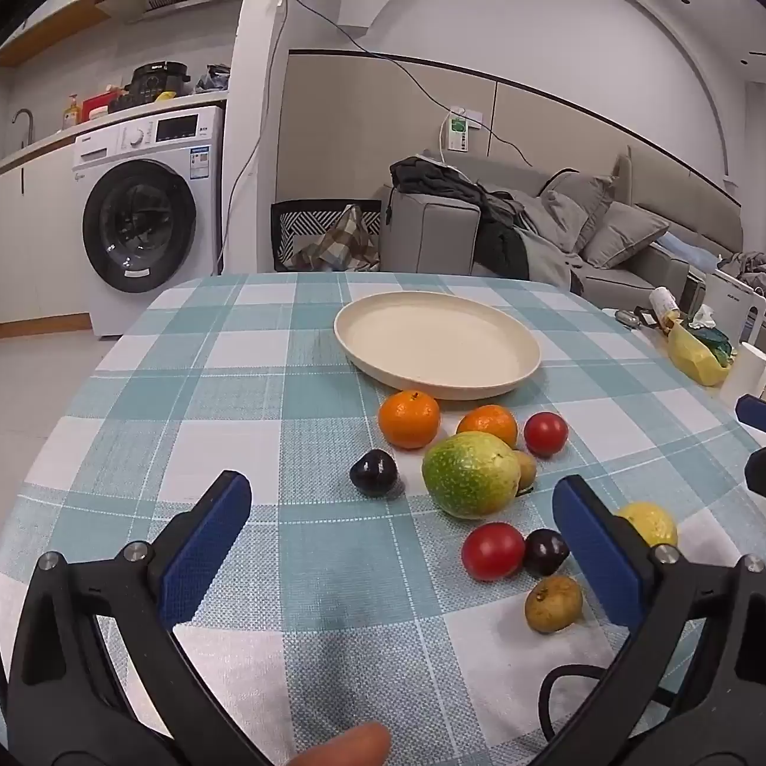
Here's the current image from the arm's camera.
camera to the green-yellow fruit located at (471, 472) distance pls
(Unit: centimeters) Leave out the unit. 17.2
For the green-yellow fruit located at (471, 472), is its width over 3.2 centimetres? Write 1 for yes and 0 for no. 1
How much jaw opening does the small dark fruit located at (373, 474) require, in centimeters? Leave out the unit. 2.6
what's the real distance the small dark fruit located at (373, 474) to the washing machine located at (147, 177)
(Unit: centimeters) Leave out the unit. 114.4
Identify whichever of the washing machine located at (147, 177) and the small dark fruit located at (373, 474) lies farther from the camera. washing machine
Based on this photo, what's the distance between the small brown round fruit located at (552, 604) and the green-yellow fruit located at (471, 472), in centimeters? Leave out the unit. 7.9
